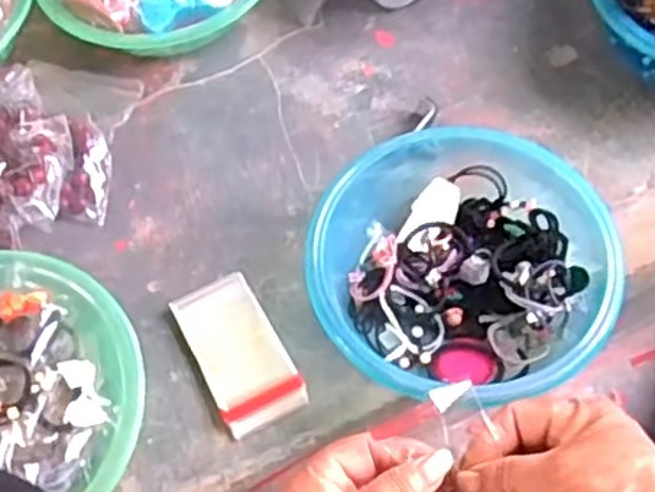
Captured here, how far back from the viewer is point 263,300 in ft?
2.270

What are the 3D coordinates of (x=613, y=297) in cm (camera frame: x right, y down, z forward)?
(20.3, 3.6, 60.8)

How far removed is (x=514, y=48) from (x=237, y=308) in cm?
37.4

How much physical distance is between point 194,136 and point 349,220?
187 mm

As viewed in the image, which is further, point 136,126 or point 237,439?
point 136,126

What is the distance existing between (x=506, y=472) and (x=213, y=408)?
0.299 metres

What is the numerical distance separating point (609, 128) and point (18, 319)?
1.744ft

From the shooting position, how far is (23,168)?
0.706 meters

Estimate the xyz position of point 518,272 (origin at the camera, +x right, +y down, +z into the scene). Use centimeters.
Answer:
(14.5, 2.0, 65.0)

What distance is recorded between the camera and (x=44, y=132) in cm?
71.5

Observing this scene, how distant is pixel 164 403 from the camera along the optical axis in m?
0.653

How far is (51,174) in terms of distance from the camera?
0.708 m

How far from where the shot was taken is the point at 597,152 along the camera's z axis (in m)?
0.754

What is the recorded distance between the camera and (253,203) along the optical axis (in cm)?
74.1

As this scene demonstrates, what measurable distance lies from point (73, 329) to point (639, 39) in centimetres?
52.4

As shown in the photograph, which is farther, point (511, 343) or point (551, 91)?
point (551, 91)

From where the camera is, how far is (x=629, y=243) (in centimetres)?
71.6

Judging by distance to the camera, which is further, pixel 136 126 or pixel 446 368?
pixel 136 126

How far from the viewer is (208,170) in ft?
2.493

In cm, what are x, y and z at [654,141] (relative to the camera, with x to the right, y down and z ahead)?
(29.0, -9.3, 76.3)

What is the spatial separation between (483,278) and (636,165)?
0.649ft

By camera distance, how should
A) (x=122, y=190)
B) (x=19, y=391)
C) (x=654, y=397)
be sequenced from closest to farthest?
1. (x=19, y=391)
2. (x=122, y=190)
3. (x=654, y=397)

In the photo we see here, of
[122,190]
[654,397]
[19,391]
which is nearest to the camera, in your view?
[19,391]
